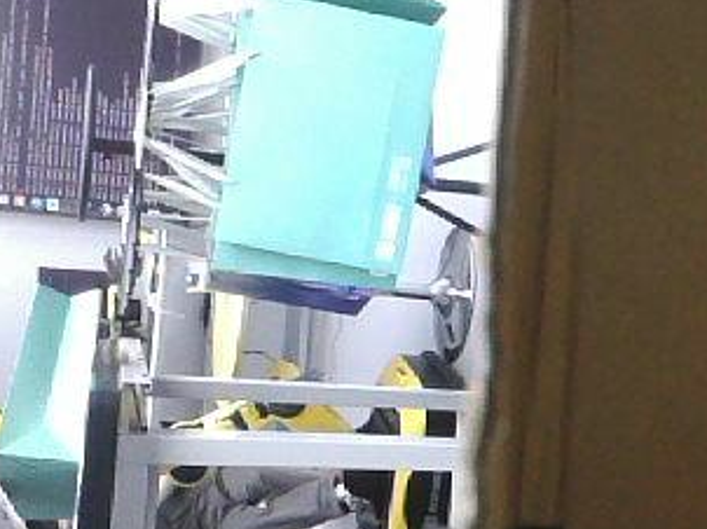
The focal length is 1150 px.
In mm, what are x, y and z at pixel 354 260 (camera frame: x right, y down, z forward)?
(2, -4, 1372)

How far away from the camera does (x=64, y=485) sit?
1.272m

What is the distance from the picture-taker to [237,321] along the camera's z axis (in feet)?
6.683

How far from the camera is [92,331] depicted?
1.355m

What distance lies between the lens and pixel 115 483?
1164mm

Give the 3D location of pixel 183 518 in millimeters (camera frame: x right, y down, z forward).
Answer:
(-295, 447, 2073)

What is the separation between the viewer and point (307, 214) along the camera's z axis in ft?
4.469

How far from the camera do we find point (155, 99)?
138.3 cm

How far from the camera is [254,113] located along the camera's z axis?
1360 millimetres

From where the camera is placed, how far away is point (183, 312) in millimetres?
2404

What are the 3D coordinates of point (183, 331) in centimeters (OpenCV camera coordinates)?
(-34.1, 13.7, 241.2)

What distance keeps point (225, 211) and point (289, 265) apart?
3.69 inches

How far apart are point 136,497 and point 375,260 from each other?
1.276ft

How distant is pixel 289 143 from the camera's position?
53.80 inches

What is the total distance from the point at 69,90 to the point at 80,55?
0.270 feet
